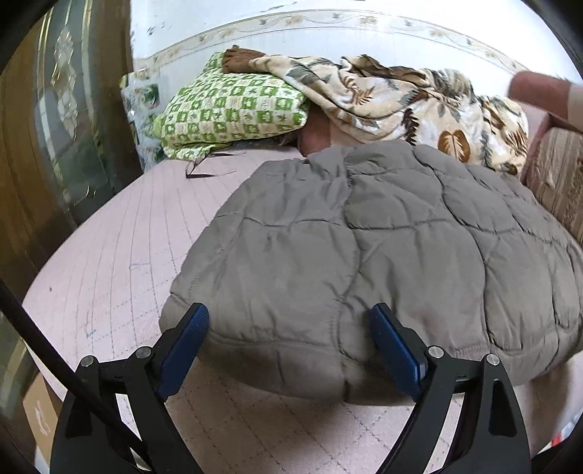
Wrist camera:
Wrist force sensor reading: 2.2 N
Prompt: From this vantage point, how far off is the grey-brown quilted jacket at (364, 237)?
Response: It's roughly 153 mm from the lens.

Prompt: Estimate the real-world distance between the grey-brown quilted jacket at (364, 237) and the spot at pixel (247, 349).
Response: That's roughly 107 mm.

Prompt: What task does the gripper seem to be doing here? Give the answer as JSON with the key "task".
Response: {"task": "handling or folding a grey quilted item on a bed"}

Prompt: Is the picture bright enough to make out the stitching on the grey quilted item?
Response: Yes, the scene is well lit and the stitching lines are clearly visible.

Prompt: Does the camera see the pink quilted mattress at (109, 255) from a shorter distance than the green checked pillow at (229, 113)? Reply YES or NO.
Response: YES.

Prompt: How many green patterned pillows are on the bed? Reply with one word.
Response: One

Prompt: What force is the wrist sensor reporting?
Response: The wrist force sensor is reporting 2.2 N.

